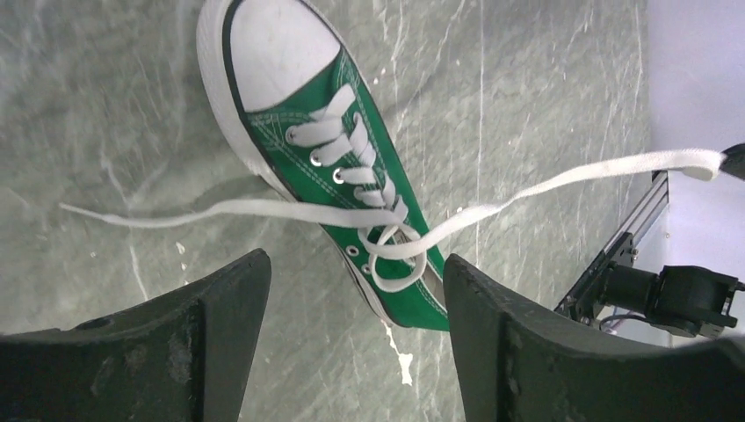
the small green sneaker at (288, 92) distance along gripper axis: 8.9cm
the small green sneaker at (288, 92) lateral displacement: left by 3.7cm
